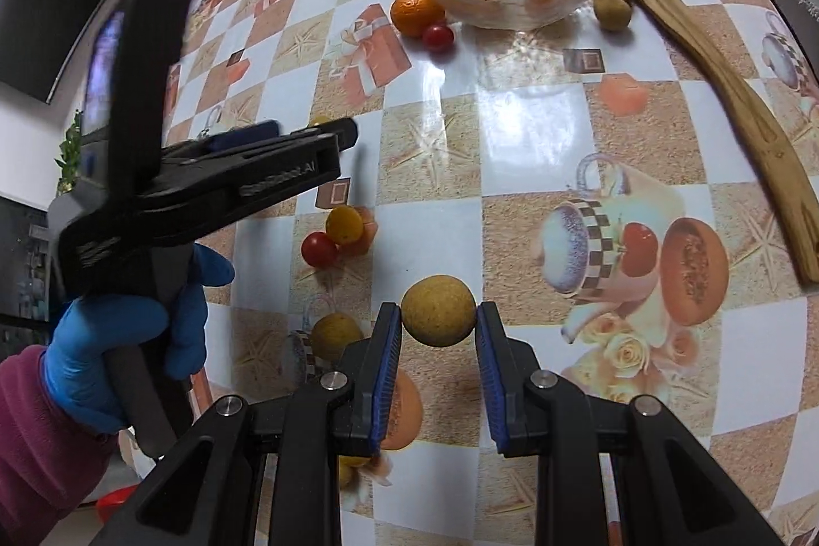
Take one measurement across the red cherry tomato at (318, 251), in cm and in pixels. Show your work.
Physical size ≈ 2.2 cm
Edge pixels: (305, 236), (331, 265)
Apparent size = √((331 − 305)² + (265 − 236)²) = 39 px
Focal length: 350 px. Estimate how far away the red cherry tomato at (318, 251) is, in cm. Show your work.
Distance = focal length × physical size ÷ apparent size = 350 × 2.2 ÷ 39 = 19.7 cm
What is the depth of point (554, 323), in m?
0.158
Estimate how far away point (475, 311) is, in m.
0.116
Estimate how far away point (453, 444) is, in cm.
15.9
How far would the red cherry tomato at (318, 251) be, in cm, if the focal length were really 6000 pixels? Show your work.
Distance = focal length × physical size ÷ apparent size = 6000 × 2.2 ÷ 39 = 338.5 cm
